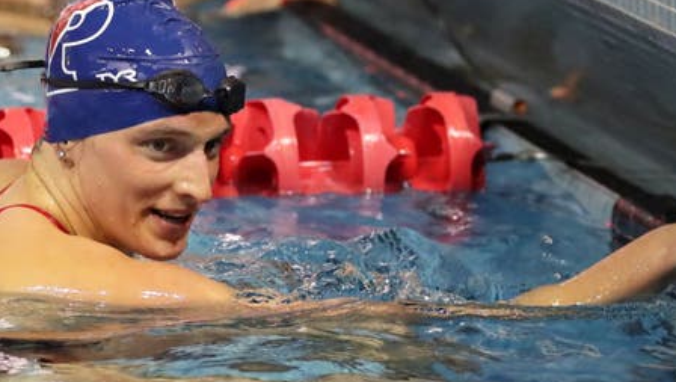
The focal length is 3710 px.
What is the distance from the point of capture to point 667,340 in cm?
782

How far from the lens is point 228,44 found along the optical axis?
43.9 feet

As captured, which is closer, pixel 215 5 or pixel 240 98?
pixel 240 98

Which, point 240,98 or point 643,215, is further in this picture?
point 643,215

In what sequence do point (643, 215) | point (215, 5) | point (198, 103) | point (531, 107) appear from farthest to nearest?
point (215, 5)
point (531, 107)
point (643, 215)
point (198, 103)

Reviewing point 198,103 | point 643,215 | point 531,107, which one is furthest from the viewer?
point 531,107

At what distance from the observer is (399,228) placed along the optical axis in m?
9.28

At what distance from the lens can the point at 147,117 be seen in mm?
7168

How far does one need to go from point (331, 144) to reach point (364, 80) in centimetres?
209

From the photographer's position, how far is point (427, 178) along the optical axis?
10.4 metres

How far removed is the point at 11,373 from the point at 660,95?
12.8 ft

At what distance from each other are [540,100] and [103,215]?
16.1 ft

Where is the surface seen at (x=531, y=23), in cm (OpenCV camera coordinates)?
(64, -55, 1224)

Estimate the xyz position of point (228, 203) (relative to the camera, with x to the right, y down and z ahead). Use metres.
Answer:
(-0.30, 0.03, 10.15)

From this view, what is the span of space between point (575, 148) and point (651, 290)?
10.9 ft

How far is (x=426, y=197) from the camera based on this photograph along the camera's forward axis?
1028cm

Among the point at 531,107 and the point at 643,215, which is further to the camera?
the point at 531,107

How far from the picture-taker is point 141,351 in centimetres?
715

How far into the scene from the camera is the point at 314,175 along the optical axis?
10406mm

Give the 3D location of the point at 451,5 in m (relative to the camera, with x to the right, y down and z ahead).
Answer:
(0.41, -0.68, 13.51)

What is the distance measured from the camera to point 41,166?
748 centimetres

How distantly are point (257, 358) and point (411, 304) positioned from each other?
56 cm

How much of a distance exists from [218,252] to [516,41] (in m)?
3.91
